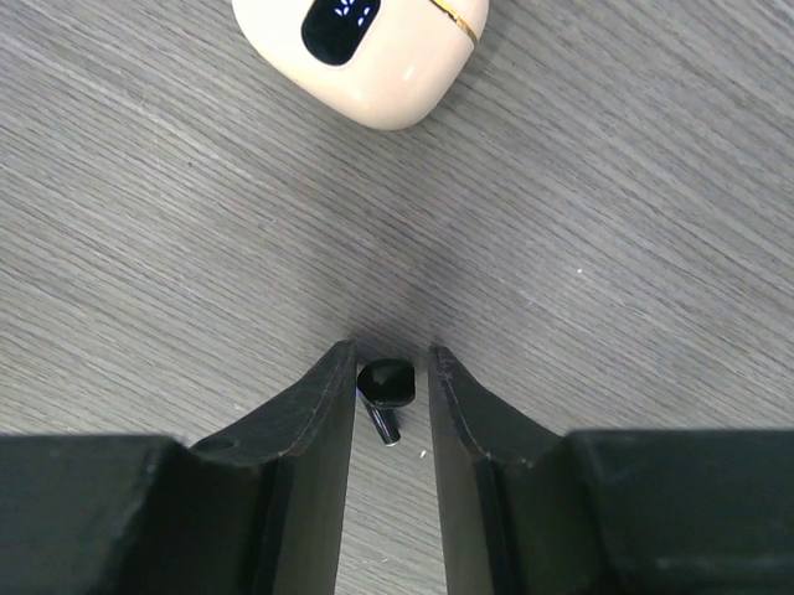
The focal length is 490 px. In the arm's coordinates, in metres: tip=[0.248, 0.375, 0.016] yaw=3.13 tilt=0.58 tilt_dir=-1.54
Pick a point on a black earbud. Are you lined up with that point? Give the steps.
Black earbud: pixel (387, 387)
Going straight down, the gripper lands at: (389, 355)
Offset right in the image ~ -0.001 m
Offset up in the image ~ -0.009 m
Image right, in the arm's axes = (cos(yaw), sin(yaw)) = (cos(3.13), sin(3.13)) = (-1.000, 0.012)
Image up, in the arm's axes = (-sin(yaw), cos(yaw)) = (-0.012, -1.000)
Move = offset right * image right + offset up * image up = -0.001 * (-1.000, 0.012) + (-0.009) * (-0.012, -1.000) = (0.001, 0.009) m
Goal = tip + move = (0.248, 0.375) + (0.001, 0.009) = (0.249, 0.384) m
Distance to move = sqrt(0.001**2 + 0.009**2) = 0.009 m
Lined up (within 0.02 m)? 0.009 < 0.02, so yes
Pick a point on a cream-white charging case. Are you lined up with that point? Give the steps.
Cream-white charging case: pixel (381, 61)
Going straight down, the gripper lands at: (389, 355)
Offset right in the image ~ -0.001 m
Offset up in the image ~ 0.079 m
Image right, in the arm's axes = (cos(yaw), sin(yaw)) = (cos(3.13), sin(3.13)) = (-1.000, 0.012)
Image up, in the arm's axes = (-sin(yaw), cos(yaw)) = (-0.012, -1.000)
Move = offset right * image right + offset up * image up = -0.001 * (-1.000, 0.012) + 0.079 * (-0.012, -1.000) = (0.000, -0.079) m
Goal = tip + move = (0.248, 0.375) + (0.000, -0.079) = (0.248, 0.296) m
Distance to move = sqrt(0.000**2 + (-0.079)**2) = 0.079 m
Lined up (within 0.02 m)? 0.079 >= 0.02, so no
